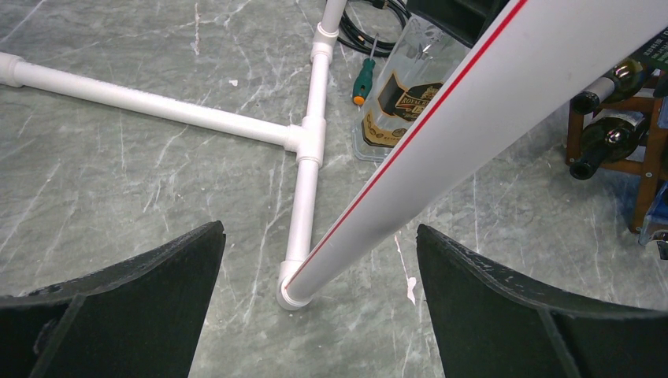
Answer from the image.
sideways offset the screwdriver vs gripper
I need it in metres. Roughly is fine. Answer: right 0.05
